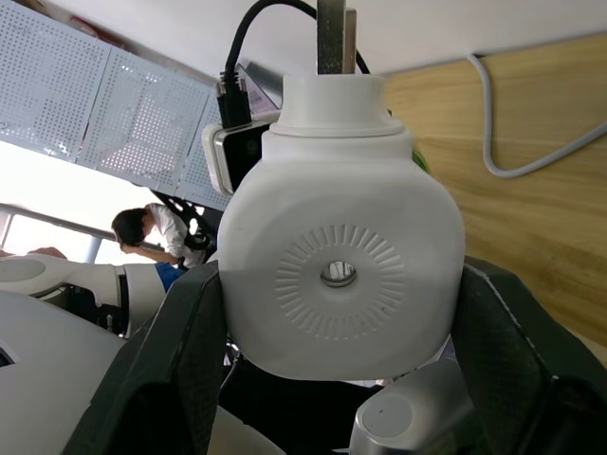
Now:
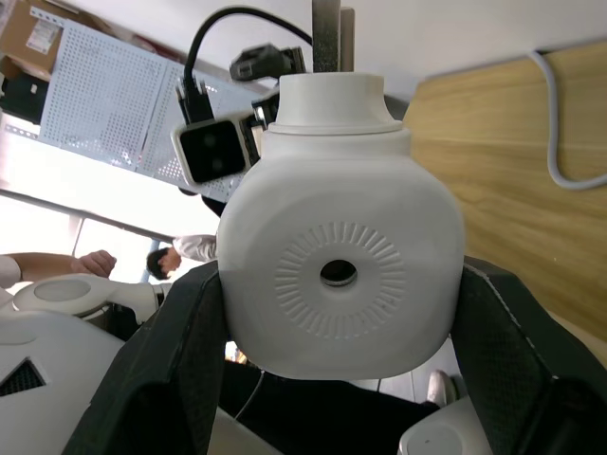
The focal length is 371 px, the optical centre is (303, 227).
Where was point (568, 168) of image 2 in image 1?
[500, 159]
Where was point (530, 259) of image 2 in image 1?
[469, 240]
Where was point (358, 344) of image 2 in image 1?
moved
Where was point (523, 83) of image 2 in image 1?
[462, 83]
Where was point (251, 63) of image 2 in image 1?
moved
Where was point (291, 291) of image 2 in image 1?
moved
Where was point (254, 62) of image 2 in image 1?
moved
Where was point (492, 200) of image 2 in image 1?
hidden
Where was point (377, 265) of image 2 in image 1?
moved
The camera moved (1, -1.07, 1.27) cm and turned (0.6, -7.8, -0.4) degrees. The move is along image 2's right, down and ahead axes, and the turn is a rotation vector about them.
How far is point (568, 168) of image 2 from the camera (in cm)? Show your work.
In image 1: (500, 159)
Lens distortion: small
Without the rotation = (500, 159) rotated by (-0.6, 7.8, 0.4) degrees = (570, 159)
Disparity in y = 159 - 168 = -9 px, too small to triangulate
Estimated depth: about 32.7 cm
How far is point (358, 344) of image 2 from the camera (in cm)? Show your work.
In image 1: it moved, so can't triangulate
Estimated depth: about 8.9 cm
